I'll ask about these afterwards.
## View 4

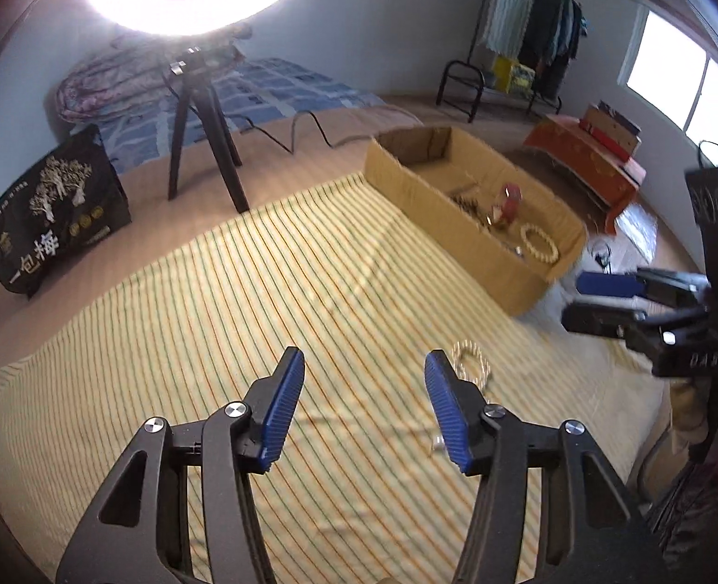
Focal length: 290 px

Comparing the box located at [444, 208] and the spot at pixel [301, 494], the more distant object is the box located at [444, 208].
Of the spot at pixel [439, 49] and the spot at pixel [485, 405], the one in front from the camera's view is the spot at pixel [485, 405].
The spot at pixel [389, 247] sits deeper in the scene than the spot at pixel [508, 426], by 8.6 in.
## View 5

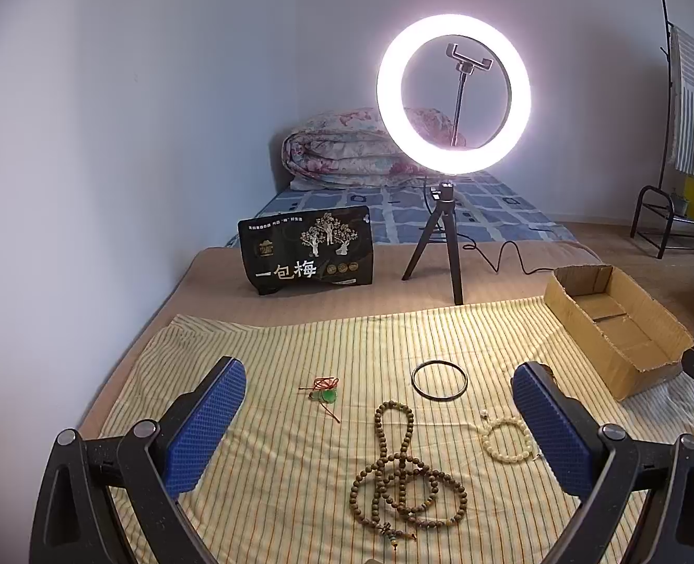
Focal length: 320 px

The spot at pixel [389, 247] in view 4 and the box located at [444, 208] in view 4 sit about 2.7 in from each other.
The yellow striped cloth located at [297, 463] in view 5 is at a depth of 11.6 in.
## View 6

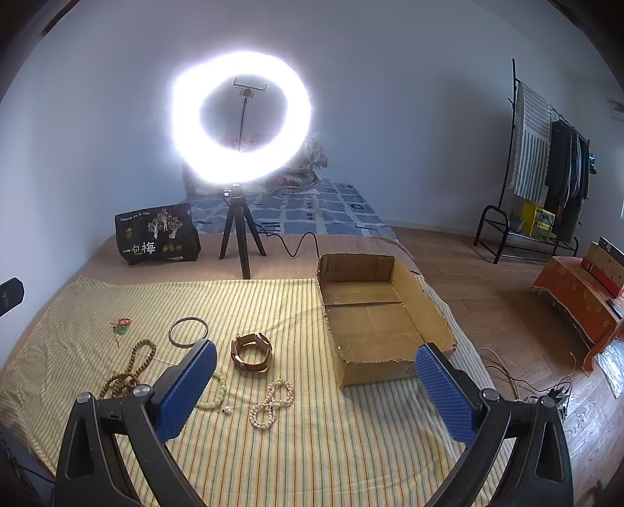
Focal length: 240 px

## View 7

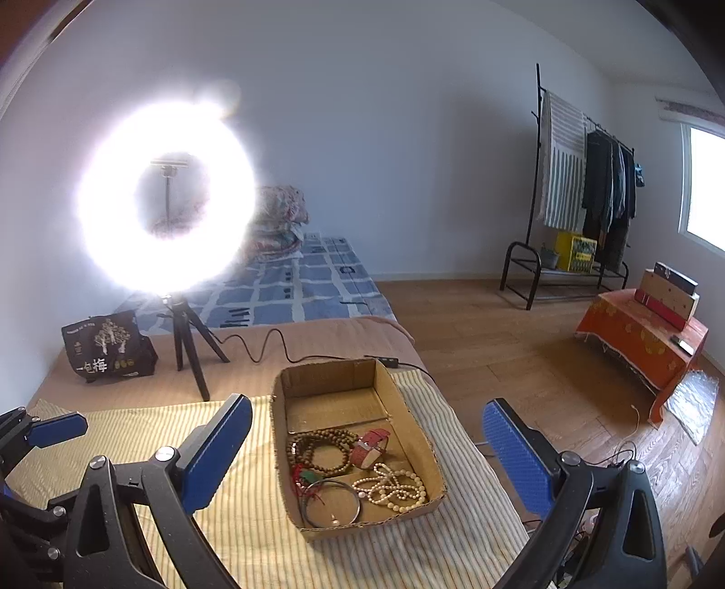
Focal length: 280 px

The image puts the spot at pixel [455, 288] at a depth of 71.2 in.
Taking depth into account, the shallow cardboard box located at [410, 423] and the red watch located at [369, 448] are 2.9 in apart.
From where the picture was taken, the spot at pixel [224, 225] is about 14.3 in away.
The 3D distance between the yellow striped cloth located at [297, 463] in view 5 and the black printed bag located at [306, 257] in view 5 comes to 13.7 in.
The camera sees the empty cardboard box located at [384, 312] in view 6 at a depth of 16.3 in.
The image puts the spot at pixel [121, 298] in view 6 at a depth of 15.3 in.
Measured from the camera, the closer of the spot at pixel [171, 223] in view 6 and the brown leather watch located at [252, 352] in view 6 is the brown leather watch located at [252, 352] in view 6.
